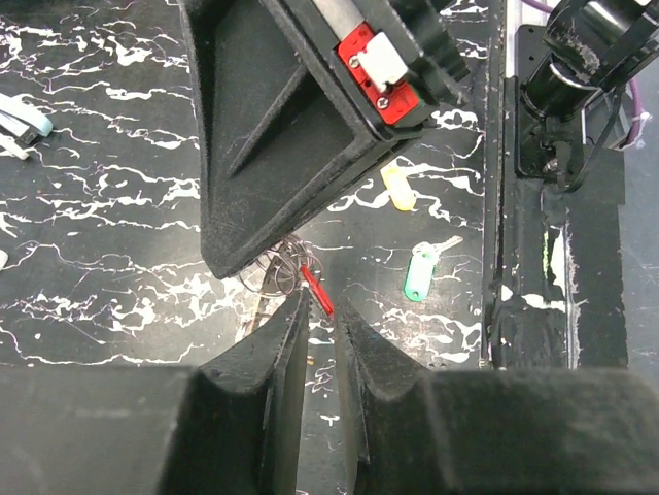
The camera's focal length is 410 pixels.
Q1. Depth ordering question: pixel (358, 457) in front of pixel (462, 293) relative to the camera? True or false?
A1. true

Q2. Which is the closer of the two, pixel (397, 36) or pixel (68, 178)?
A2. pixel (397, 36)

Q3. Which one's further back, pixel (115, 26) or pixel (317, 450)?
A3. pixel (115, 26)

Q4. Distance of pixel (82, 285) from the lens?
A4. 38.7 centimeters

